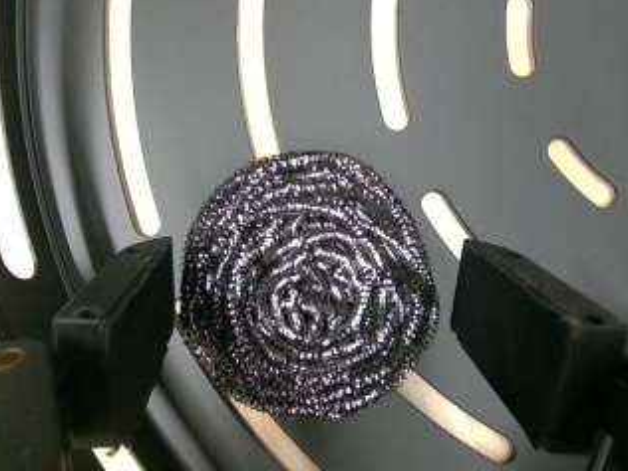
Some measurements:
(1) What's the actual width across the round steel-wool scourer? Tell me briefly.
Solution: 0.054 metres
